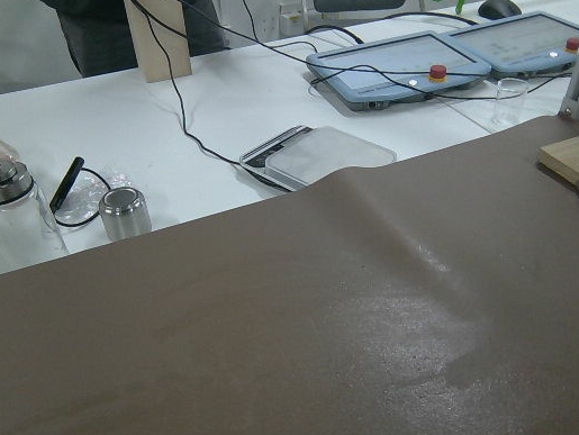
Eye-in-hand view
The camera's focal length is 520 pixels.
the depth at the spot at pixel 478,18 (cm)? Digits only. -> 127.9
From where the camera sits, does the spot at pixel 112,78 lie nearer than the spot at pixel 331,181? Answer yes or no. -> No.
distance from camera to the spot at pixel 111,306 (cm)? Digits only. -> 44.1
What is the direct line distance between the spot at pixel 397,45 and the spot at pixel 190,427 (cm)? Digits only. -> 92.8
How far back from the lens is the spot at pixel 165,398 (cm)? Digits only. -> 37.0
Do you think the spot at pixel 397,45 or the spot at pixel 190,427 is closer to the camera? -> spot at pixel 190,427
what is distance between the spot at pixel 331,181 and the spot at pixel 478,18
Give it in cm. Digits only. -> 93.4
